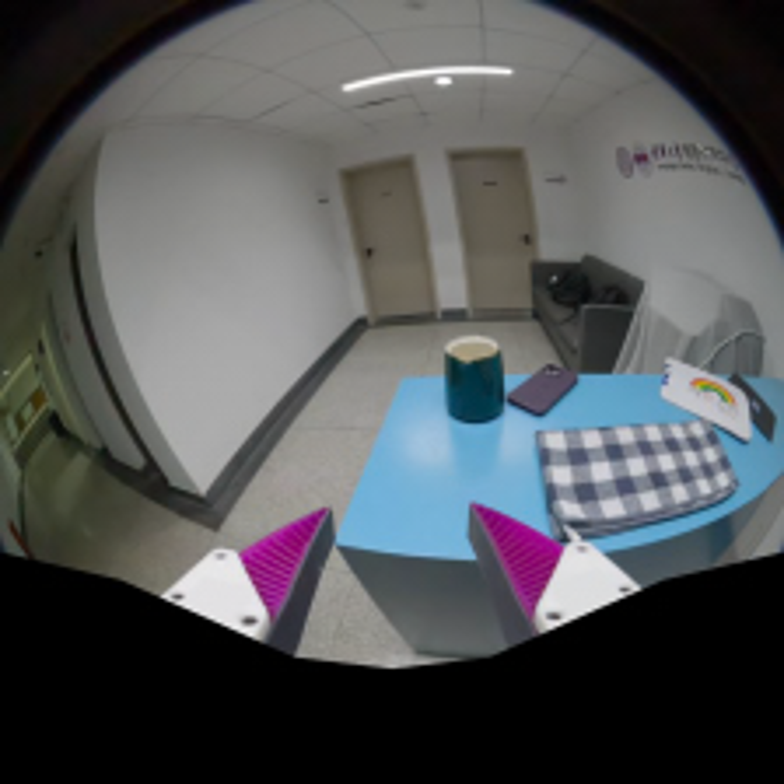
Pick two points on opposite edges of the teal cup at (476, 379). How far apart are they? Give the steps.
Real span ≈ 9.1 cm
Edge pixels: (446, 379), (502, 379)
Span in pixels = 502 - 446 = 56 px
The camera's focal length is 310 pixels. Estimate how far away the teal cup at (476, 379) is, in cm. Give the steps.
Distance from the camera = focal length × real span / span in pixels = 310 × 9.1 / 56 = 50.4 cm
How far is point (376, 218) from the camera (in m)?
3.489
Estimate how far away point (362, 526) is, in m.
0.365
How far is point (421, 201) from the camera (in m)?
3.121
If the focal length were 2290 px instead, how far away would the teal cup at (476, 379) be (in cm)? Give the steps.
Distance from the camera = focal length × real span / span in pixels = 2290 × 9.1 / 56 = 372.1 cm
